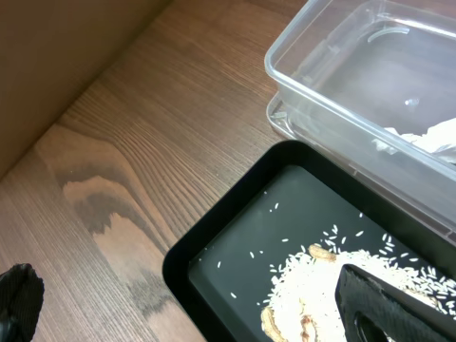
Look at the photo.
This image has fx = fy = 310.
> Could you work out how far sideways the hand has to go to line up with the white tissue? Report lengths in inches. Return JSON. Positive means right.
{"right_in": 8.5}
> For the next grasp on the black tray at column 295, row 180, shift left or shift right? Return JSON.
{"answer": "right"}
